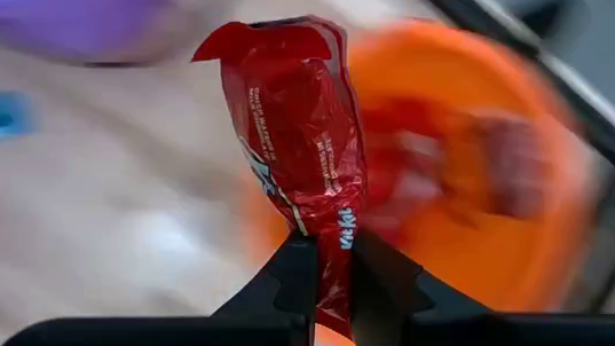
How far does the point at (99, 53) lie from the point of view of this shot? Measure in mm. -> 266
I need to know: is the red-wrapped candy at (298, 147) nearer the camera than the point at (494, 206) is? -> yes
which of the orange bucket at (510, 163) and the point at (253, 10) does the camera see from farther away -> point at (253, 10)
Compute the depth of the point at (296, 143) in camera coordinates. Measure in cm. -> 8.5
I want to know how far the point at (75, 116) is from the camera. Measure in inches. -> 10.7
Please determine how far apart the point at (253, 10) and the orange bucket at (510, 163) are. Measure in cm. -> 21.6
